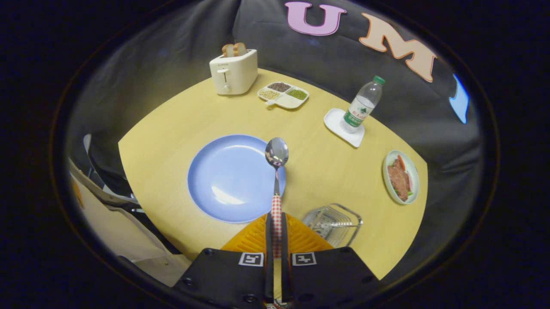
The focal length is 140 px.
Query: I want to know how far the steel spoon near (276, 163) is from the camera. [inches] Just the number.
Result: 7.8
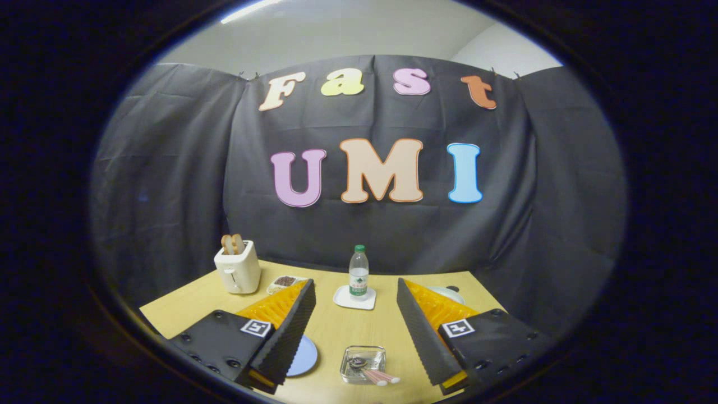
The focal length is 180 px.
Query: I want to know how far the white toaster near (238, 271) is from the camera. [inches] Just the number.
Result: 19.0
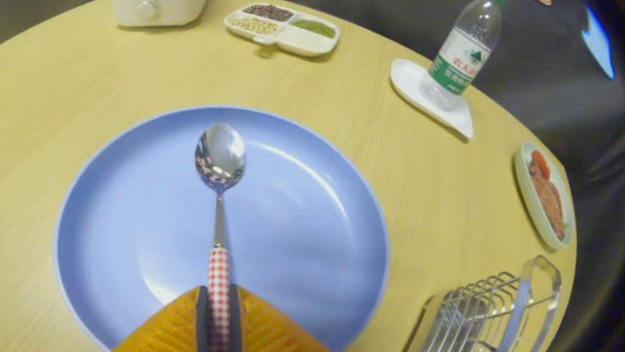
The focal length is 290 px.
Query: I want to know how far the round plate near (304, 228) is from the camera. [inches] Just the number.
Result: 7.9
